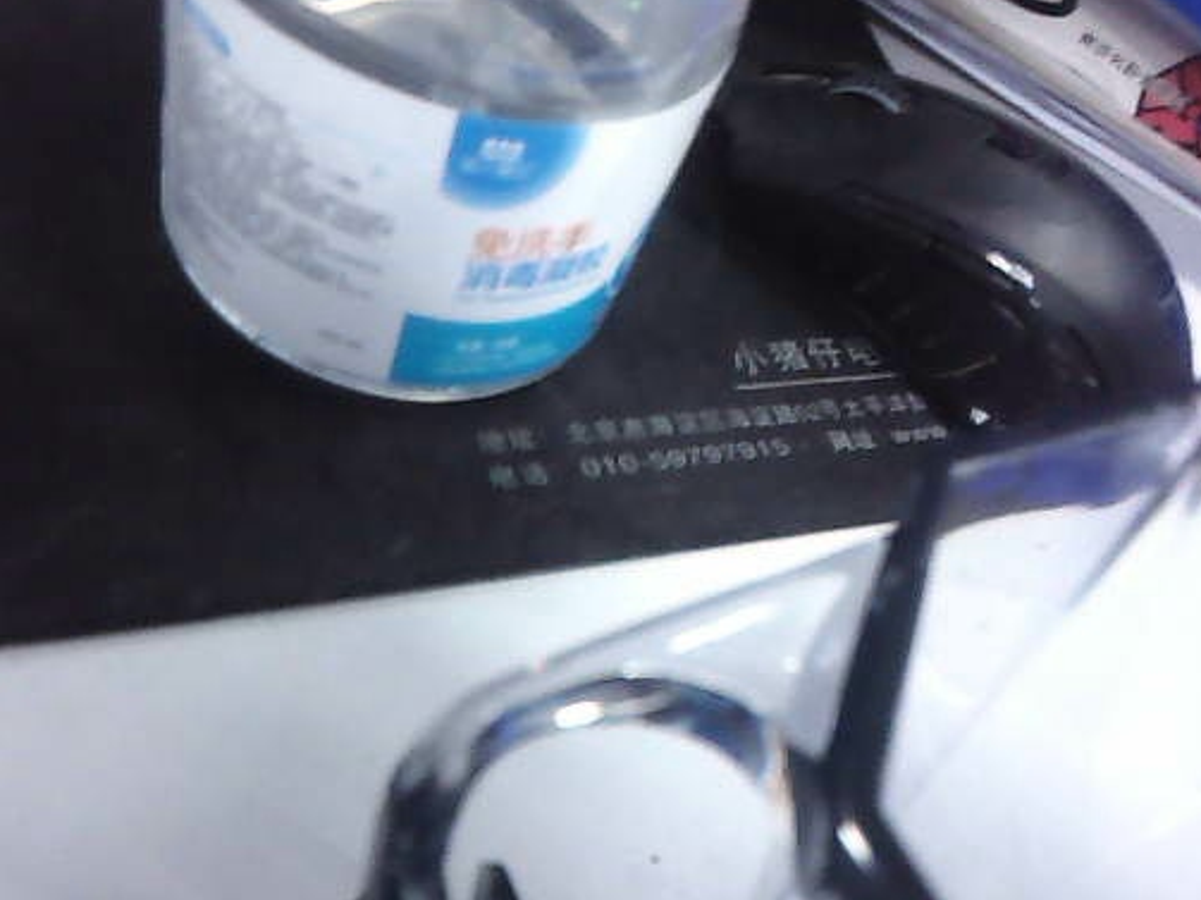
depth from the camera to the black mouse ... 215 mm
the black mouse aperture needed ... 54 mm
